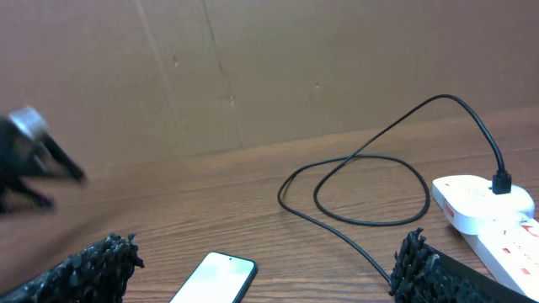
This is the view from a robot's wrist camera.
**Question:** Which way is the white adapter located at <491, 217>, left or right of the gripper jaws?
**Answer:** To grasp the white adapter located at <491, 217>, the jaws have to slide right.

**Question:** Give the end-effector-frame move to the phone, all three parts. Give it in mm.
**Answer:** I can touch the phone with my fingertips by moving 58mm to the left, 198mm down and 149mm forward.

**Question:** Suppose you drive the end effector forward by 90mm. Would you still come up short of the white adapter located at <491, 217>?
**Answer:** yes

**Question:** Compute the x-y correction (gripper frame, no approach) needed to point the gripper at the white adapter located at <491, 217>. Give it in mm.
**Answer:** To center the white adapter located at <491, 217> on the tool axis, the gripper moves 213mm to the right and 95mm down.

